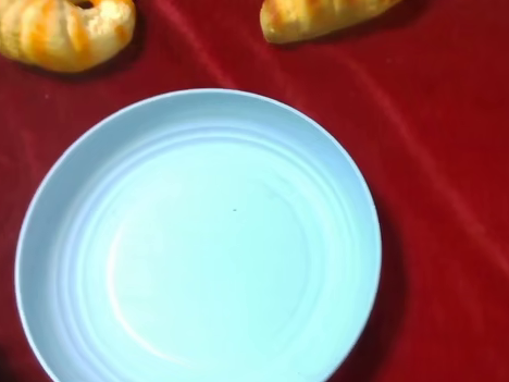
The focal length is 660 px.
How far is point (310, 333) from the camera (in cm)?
41.0
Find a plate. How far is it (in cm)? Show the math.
Position in the image: (198, 263)
Endpoints: (15, 264), (381, 264)
Span in pixels = 381 - 15 = 366 px
Actual span ≈ 22.4 cm
Distance = focal length × actual span / span in pixels = 660 × 22.4 / 366 = 40.4 cm
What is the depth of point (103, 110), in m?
0.475
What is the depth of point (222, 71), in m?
0.482
